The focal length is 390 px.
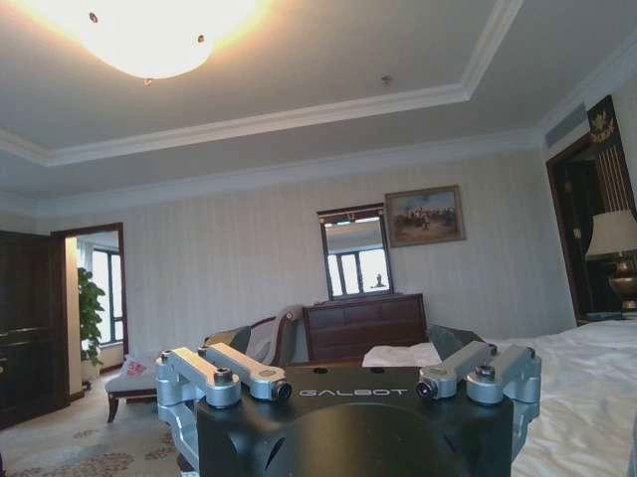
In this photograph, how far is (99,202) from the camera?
14.897 feet

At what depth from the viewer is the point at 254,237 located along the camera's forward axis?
4.419m

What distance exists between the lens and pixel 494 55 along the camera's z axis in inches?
109.45

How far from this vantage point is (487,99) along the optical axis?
346.6 centimetres

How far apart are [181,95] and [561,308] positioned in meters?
4.174

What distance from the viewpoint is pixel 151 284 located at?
4.391 metres

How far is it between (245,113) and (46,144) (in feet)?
5.883

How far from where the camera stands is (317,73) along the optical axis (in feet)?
9.656

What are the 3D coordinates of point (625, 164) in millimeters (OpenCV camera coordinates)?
(2423, -623, 3025)

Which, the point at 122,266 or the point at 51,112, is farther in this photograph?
the point at 122,266

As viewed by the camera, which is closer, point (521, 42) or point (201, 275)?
point (521, 42)

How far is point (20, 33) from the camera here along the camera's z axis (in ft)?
7.176

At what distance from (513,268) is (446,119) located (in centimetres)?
173.5

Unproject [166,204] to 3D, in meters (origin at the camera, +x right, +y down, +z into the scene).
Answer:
(-1.715, -0.458, 4.509)

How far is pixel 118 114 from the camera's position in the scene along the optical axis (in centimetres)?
314.4

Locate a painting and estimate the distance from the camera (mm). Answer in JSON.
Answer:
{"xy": [425, 215], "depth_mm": 4296}

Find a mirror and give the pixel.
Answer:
(355, 252)

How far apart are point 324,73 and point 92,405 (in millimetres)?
4082

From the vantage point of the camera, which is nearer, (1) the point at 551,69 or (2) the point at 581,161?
(1) the point at 551,69
